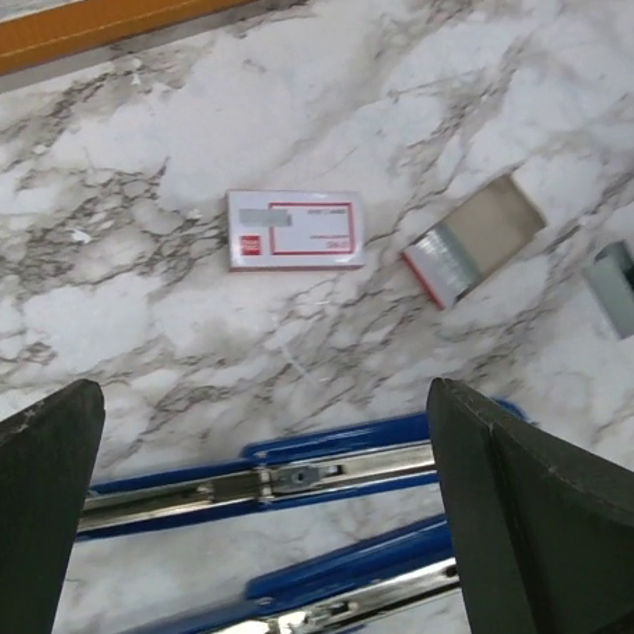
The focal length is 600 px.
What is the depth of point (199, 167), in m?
0.30
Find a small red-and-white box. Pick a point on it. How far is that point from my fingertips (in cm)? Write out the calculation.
Where the fingertips would meet: at (267, 392), depth: about 14.9 cm
Small red-and-white box: at (297, 229), depth: about 30.1 cm
Ahead = object depth - fingertip depth = 30.1 - 14.9 = 15.2 cm
Right of the fingertips: about 0.8 cm
Down from the fingertips: about -6.2 cm
Total distance = sqrt(ahead^2 + right^2 + down^2) = sqrt(15.2^2 + 0.8^2 + (-6.2)^2) = 16.4 cm
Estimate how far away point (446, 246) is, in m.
0.32
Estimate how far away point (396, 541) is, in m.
0.29
